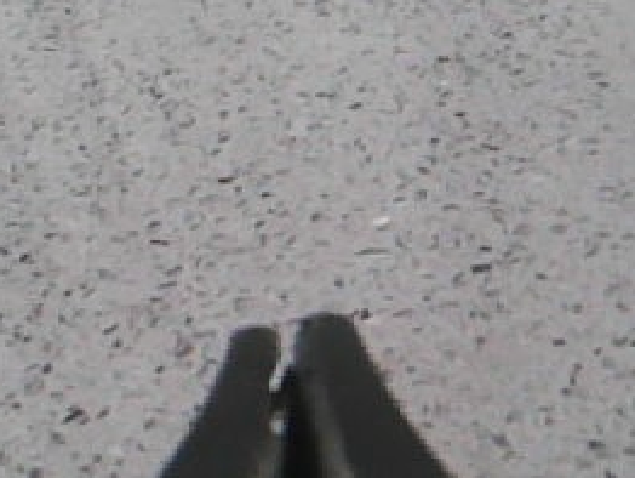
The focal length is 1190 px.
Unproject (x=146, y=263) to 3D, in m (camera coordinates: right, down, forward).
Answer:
(-0.028, 0.004, 0.200)

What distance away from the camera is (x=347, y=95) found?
229 millimetres

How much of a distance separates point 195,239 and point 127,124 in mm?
37

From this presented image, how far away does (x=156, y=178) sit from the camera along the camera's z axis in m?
0.216

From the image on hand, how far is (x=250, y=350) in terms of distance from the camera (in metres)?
0.108

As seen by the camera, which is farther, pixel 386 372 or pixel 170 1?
pixel 170 1

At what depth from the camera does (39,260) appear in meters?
0.203

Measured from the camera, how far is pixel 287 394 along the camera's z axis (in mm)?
99

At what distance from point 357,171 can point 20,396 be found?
6.9 cm

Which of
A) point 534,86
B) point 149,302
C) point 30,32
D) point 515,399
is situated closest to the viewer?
point 515,399

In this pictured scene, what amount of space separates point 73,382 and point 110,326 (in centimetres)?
1.1

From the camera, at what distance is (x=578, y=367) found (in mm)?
176

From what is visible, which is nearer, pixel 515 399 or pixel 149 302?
pixel 515 399

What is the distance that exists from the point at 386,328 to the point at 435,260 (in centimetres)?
1.6

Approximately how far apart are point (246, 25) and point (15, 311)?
8.6 cm

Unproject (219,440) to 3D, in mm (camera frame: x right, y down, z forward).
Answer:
(-7, 15, 92)

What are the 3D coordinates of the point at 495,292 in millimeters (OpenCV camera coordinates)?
(28, 8, 188)

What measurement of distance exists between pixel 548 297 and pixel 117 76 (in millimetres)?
103

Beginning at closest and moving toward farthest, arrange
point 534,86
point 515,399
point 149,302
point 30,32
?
point 515,399 < point 149,302 < point 534,86 < point 30,32

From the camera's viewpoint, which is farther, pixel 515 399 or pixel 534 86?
pixel 534 86

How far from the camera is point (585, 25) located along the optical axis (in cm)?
23.8

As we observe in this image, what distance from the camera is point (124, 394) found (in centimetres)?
18.0

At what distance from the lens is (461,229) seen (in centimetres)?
19.9
